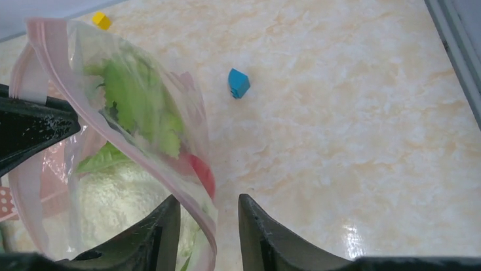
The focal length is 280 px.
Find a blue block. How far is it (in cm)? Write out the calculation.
Pixel: (238, 80)
Endpoints: (231, 94), (242, 74)
Span in pixels = √((242 - 231)² + (94 - 74)²) = 23 px
Physical span ≈ 3.6 cm
Distance = focal length · physical span / span in pixels = 280 · 3.6 / 23 = 43.8 cm
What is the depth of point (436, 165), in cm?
37.8
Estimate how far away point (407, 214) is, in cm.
37.2
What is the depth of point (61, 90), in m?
0.12
